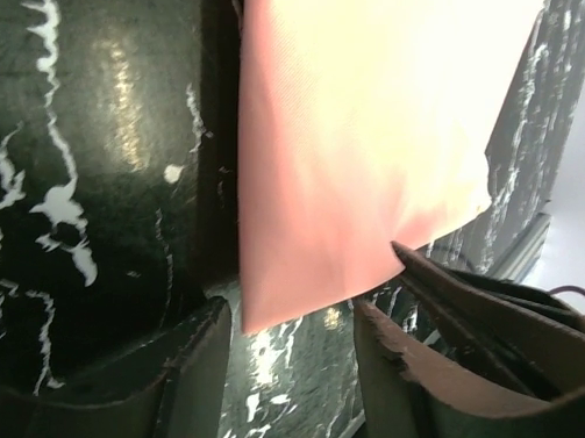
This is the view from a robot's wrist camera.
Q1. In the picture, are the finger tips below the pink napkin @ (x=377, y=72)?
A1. Yes.

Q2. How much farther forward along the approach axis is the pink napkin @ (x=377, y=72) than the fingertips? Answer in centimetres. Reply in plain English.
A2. 7.5 centimetres in the pointing direction.

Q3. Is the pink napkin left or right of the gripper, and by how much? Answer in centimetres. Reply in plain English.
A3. From here, 3.0 centimetres right.

